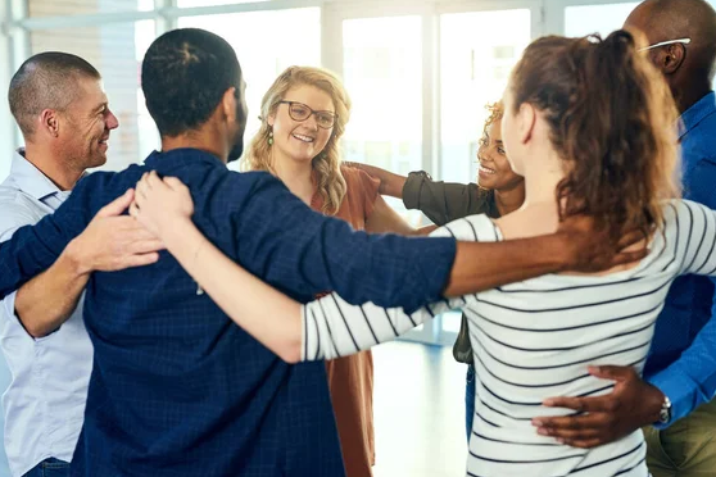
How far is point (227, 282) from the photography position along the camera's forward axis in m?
1.30

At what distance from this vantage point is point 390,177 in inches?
117

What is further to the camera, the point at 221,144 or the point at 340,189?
the point at 340,189

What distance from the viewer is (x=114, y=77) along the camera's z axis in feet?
30.8

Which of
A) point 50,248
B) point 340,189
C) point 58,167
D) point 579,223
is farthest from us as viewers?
point 340,189

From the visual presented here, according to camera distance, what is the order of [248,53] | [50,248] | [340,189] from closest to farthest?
[50,248] < [340,189] < [248,53]

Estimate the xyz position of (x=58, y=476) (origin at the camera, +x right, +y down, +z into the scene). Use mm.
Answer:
(-691, 549, 1975)

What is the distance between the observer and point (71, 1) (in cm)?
941

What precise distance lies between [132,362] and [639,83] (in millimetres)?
921

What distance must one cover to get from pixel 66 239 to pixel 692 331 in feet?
4.26

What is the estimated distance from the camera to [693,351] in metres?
1.65

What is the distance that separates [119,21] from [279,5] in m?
2.23

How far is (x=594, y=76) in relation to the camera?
1.27 m

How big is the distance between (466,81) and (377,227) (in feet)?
13.0

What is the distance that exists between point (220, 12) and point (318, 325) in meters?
7.12

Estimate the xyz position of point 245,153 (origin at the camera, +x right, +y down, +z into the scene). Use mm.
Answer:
(-415, -316, 3158)

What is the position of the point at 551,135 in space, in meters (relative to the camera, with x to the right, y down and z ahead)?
(0.30, -0.16, 1.32)

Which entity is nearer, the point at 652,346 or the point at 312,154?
the point at 652,346

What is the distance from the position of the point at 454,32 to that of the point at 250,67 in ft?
7.41

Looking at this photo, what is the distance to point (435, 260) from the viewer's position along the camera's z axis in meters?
1.23

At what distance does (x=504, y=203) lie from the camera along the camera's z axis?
103 inches

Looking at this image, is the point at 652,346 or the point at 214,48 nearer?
the point at 214,48

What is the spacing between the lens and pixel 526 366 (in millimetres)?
1323
